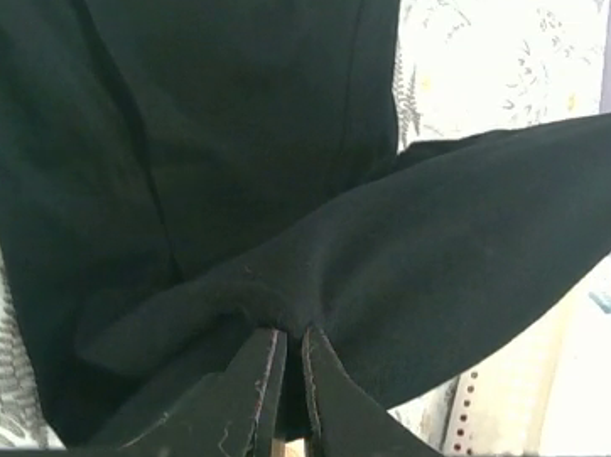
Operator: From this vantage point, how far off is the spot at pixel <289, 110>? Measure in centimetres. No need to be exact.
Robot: 34 centimetres
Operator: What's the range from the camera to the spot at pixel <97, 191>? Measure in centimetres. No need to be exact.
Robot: 26 centimetres
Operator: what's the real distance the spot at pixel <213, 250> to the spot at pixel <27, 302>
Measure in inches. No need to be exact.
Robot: 4 inches
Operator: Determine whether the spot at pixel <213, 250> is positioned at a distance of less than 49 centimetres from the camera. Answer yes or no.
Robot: yes
